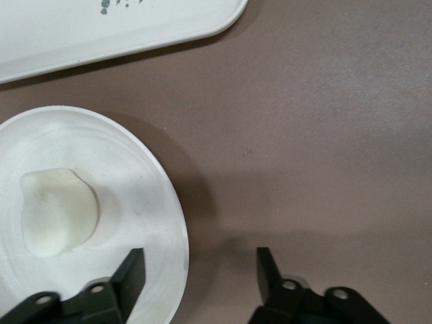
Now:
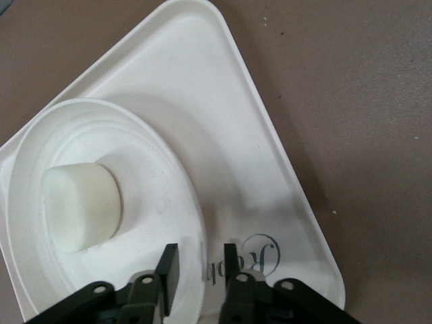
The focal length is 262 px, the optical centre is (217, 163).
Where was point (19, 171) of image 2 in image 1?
out of view
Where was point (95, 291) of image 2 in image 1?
on the gripper
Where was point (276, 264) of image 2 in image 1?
out of view
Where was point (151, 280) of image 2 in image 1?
on the gripper
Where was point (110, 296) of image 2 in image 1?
on the gripper
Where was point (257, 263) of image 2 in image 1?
out of view
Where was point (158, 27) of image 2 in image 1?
out of view
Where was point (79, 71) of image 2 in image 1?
out of view
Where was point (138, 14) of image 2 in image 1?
out of view
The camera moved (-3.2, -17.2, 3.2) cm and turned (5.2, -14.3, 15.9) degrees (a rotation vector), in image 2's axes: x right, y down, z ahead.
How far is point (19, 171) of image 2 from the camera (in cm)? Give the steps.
In image 1: out of view, so can't triangulate
Depth ≈ 20.3 cm
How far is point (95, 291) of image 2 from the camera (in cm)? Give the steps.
In image 1: it moves with the camera, so can't triangulate
Depth ≈ 10.6 cm
